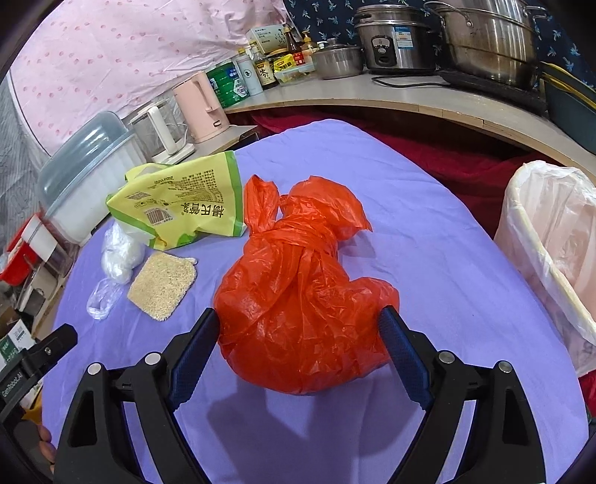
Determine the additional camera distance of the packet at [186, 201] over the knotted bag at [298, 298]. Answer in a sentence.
It's 9.8cm deeper.
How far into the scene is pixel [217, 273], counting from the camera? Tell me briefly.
Estimated at 20.1cm.
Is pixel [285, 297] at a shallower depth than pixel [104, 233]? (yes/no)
Yes.
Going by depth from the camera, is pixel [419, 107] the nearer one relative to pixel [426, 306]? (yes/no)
No.
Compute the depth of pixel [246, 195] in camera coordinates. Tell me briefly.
Roughly 15.2cm from the viewpoint.
